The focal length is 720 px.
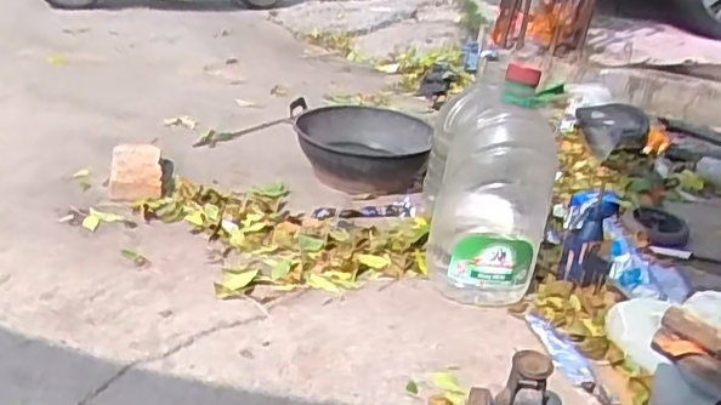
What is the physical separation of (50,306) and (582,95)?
2170mm

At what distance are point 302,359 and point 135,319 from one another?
0.29 m

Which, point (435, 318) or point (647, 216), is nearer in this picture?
point (435, 318)

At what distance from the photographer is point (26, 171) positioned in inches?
63.79

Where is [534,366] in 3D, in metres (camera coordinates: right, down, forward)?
(0.242, 0.229, 1.002)

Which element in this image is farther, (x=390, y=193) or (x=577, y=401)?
(x=390, y=193)

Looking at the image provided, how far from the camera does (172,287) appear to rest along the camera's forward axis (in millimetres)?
1314

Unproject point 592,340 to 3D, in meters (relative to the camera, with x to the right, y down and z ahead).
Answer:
(0.421, 0.249, 1.302)

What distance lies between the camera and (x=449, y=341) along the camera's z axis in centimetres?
127.6

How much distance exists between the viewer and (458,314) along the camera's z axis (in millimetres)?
1366

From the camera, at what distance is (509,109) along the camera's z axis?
1.34 meters

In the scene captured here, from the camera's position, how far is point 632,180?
6.881 feet

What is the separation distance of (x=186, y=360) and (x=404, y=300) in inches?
17.39

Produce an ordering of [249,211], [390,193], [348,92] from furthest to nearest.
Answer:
[348,92], [390,193], [249,211]

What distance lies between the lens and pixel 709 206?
2.02 meters

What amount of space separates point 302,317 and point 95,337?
350mm

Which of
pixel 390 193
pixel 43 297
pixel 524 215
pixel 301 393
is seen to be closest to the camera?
pixel 301 393

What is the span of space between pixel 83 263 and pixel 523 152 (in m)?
0.84

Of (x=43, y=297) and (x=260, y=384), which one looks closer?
(x=260, y=384)

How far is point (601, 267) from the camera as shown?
59.83 inches

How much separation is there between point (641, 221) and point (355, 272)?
81.1cm

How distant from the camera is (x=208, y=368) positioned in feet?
3.73

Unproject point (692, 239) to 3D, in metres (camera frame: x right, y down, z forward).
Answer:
(0.831, 0.093, 1.800)
